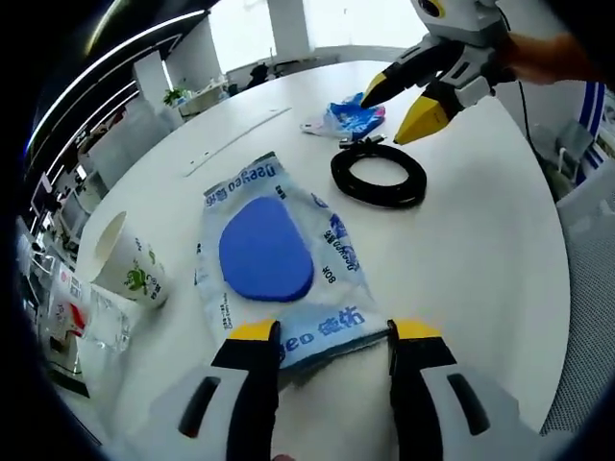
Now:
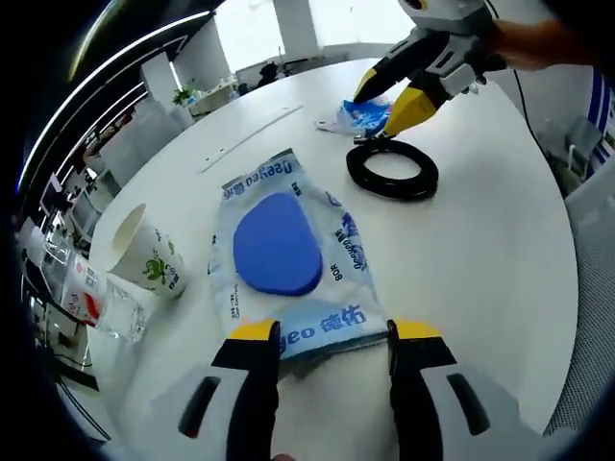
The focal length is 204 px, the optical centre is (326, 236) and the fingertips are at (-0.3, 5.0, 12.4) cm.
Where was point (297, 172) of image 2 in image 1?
[280, 175]
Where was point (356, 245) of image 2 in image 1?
[347, 246]
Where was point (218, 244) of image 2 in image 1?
[203, 252]
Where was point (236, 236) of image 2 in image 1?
[222, 243]
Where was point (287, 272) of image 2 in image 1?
[277, 276]
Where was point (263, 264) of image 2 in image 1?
[251, 269]
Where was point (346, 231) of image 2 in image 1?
[335, 233]
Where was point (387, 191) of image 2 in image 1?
[374, 199]
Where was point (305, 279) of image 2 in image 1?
[296, 284]
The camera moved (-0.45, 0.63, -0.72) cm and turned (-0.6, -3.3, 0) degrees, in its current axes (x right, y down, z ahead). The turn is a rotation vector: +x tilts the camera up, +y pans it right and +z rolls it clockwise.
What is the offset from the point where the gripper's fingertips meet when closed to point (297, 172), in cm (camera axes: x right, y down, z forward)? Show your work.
In image 1: (280, 175)
Lens distortion: small
With the camera's turn undone = (280, 175) rotated by (0.6, 3.3, 0) degrees = (292, 173)
Disparity in x = 292 - 297 = -5 px, too small to triangulate
Depth ≈ 21.4 cm
Right of the camera ≈ -3.2 cm
Down from the camera ≈ -7.1 cm
Offset = (right, down, depth) - fingertips = (-3.2, -7.1, 21.4) - (-0.3, 5.0, 12.4) = (-2.9, -12.1, 9.0) cm
Is that point where the fingertips would close? no
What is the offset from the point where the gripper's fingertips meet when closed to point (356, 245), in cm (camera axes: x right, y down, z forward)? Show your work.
In image 1: (347, 246)
Lens distortion: small
With the camera's turn undone = (347, 246) rotated by (0.6, 3.3, 0) degrees = (359, 244)
Disparity in x = 359 - 356 = 3 px, too small to triangulate
Depth ≈ 15.7 cm
Right of the camera = (x - centre x) * depth / focal length = (356 - 326) * 15.7 / 204 = 2.3 cm
Down from the camera = (y - centre y) * depth / focal length = (245 - 236) * 15.7 / 204 = 0.7 cm
Offset = (right, down, depth) - fingertips = (2.3, 0.7, 15.7) - (-0.3, 5.0, 12.4) = (2.6, -4.3, 3.3) cm
Is that point where the fingertips would close? no
